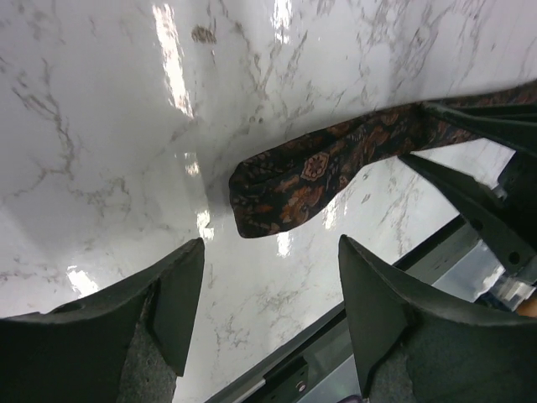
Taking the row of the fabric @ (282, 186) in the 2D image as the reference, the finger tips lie below it.
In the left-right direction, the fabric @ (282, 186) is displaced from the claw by 0.6 centimetres to the right.
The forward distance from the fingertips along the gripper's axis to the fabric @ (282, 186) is 3.1 centimetres.
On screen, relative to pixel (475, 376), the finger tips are higher.
